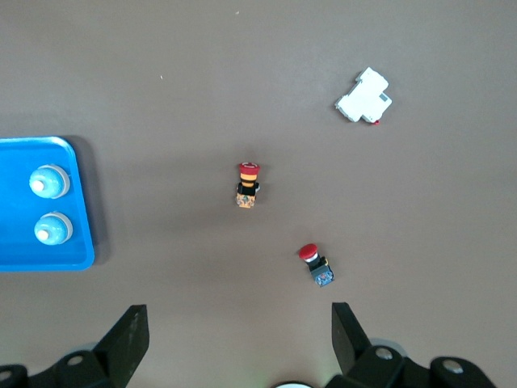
Give me the width of the white plastic breaker block, please. about 8.4 centimeters
